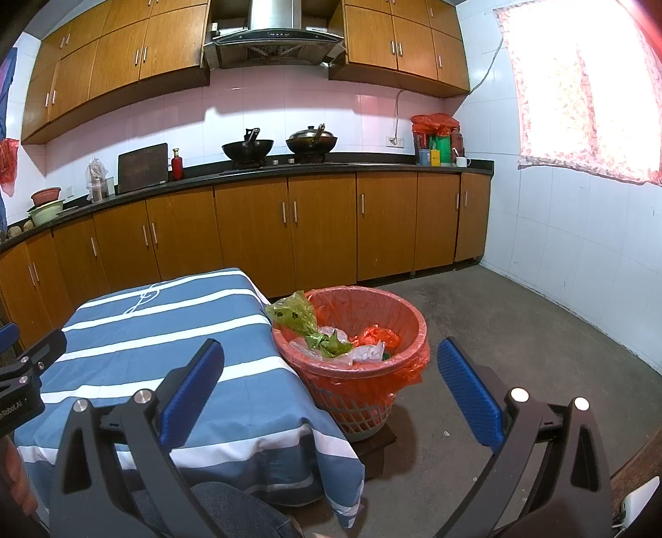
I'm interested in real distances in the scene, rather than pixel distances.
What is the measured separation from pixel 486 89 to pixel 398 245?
4.948 feet

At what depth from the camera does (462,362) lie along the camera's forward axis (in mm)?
94

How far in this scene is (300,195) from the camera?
51.13 inches

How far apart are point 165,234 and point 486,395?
4.636 ft

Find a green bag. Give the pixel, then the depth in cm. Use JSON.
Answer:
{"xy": [299, 317], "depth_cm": 43.7}

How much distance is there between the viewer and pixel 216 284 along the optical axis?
2.010 feet

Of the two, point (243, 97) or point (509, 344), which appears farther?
point (243, 97)

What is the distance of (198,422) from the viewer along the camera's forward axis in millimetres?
247

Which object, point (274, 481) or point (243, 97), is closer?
point (274, 481)

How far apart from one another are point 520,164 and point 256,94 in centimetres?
193.0

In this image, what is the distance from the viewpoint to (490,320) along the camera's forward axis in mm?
1209

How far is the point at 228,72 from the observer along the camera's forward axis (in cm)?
134.9

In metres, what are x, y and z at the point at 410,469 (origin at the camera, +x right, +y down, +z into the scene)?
(0.229, 0.579, 0.559)

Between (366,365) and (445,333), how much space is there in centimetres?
98.4

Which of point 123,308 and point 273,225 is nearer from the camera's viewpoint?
point 123,308

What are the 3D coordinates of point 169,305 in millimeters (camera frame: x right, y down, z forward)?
(-376, 85, 517)

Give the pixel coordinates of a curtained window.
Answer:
(587,78)

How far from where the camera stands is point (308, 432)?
0.277m

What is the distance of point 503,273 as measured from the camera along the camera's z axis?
1.704 metres

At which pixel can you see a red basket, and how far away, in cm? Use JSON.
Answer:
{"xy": [367, 374], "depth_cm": 33.9}
